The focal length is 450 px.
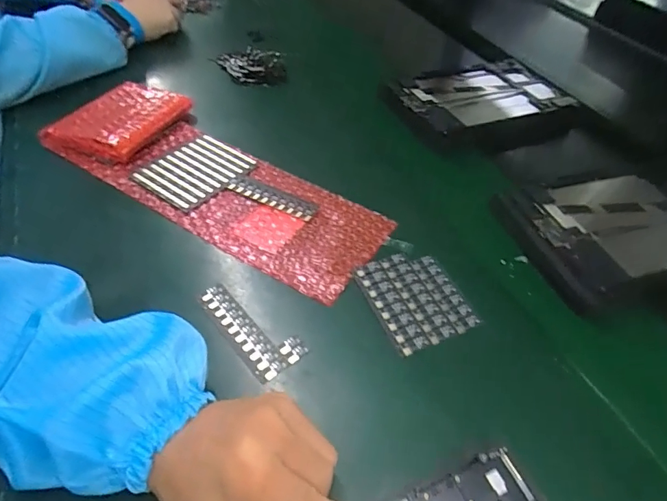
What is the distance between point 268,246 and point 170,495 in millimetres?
218

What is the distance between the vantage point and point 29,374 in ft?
0.846

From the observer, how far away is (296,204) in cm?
45.2

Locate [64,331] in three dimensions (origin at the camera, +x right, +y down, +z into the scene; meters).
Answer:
(-0.150, 0.045, 0.271)

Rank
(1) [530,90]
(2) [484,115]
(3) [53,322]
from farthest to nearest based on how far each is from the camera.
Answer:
(1) [530,90] → (2) [484,115] → (3) [53,322]

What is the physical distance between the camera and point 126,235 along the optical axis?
43.6 centimetres

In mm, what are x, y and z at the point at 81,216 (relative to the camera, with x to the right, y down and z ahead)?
(-233, -32, 448)

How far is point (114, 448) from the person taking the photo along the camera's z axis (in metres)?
0.254

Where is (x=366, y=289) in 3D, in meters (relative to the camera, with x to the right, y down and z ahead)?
(0.029, 0.033, 0.381)

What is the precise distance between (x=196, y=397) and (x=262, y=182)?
250 millimetres

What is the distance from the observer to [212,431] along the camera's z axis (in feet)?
0.825

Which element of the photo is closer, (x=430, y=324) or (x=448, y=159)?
(x=430, y=324)

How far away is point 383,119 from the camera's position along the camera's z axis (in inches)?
24.05

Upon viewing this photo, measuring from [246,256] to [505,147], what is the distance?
389mm

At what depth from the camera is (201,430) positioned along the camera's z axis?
257 millimetres

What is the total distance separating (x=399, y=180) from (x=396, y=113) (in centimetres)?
15.0

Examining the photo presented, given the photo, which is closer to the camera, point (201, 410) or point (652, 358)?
point (201, 410)

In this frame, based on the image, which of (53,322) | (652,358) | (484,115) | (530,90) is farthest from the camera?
(530,90)

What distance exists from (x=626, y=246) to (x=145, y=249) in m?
0.440

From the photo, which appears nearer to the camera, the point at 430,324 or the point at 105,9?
the point at 430,324

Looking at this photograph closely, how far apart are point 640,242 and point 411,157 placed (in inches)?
13.03

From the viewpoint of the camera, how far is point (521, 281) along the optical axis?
401mm

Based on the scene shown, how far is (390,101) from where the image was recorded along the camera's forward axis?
0.566 m
